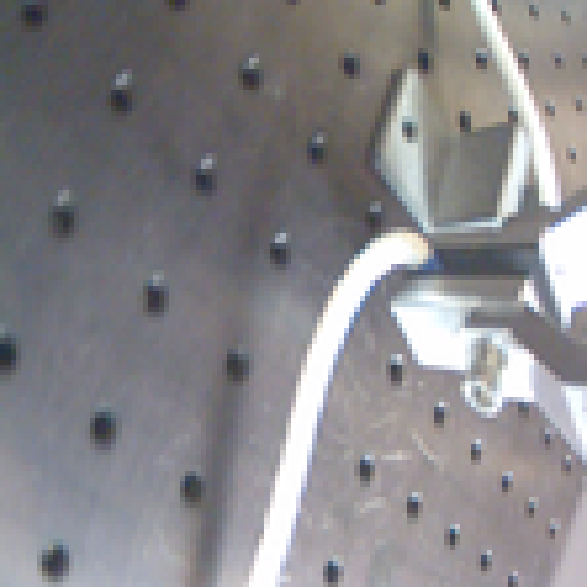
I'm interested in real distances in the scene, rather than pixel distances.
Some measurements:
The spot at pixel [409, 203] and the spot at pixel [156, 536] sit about 4.1 inches from each other.
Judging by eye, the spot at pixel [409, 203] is 6.7 inches from the camera.
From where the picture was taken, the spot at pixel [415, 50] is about 7.0 inches away.
